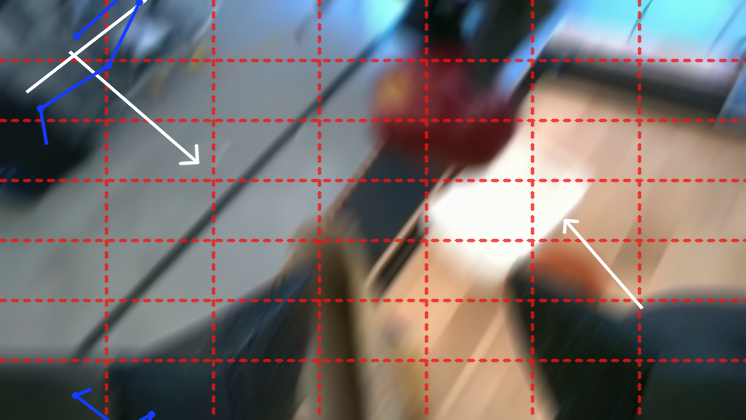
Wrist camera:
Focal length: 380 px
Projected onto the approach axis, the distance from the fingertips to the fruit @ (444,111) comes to 110 millimetres.
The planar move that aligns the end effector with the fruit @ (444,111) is 26 millimetres to the right and 38 millimetres up.
